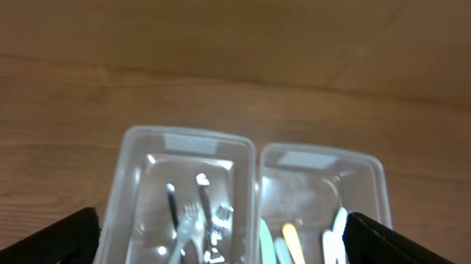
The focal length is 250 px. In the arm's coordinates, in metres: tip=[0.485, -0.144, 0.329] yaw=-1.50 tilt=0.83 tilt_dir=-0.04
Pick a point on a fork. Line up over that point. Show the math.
Fork: pixel (186, 225)
Where the gripper would land: (196, 226)
Gap right in the picture ≈ -0.016 m
Gap up in the picture ≈ 0.001 m
Picture right, in the arm's axes = (cos(yaw), sin(yaw)) = (cos(-1.50), sin(-1.50)) = (0.071, -0.997)
Picture up, in the arm's axes = (-sin(yaw), cos(yaw)) = (0.997, 0.071)
Move = gap right × picture right + gap up × picture up = -0.016 × (0.071, -0.997) + 0.001 × (0.997, 0.071) = (0.000, 0.016) m
Target = tip + move = (0.485, -0.144) + (0.000, 0.016) = (0.485, -0.128) m
Distance to move = √(0.000² + 0.016²) = 0.016 m
Lined up already (within 0.02 m)? 0.016 < 0.02, so yes
